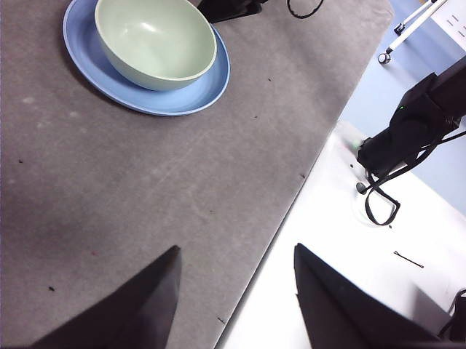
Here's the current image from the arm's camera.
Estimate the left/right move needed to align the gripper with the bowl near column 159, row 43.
My estimate is 10.6 centimetres to the left.
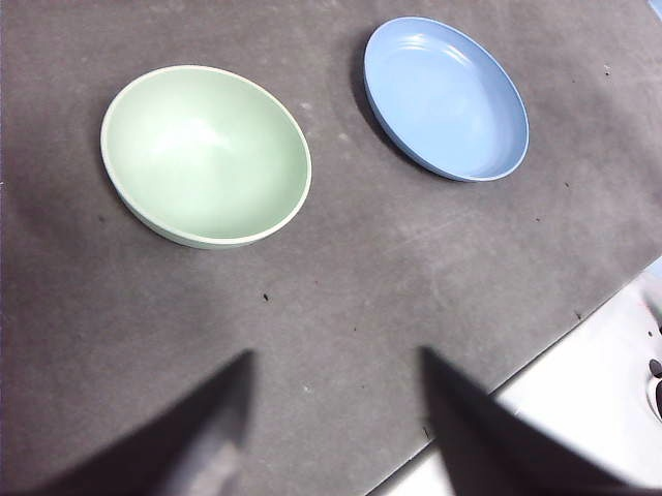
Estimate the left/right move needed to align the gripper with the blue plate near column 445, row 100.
My estimate is 11.4 centimetres to the right.
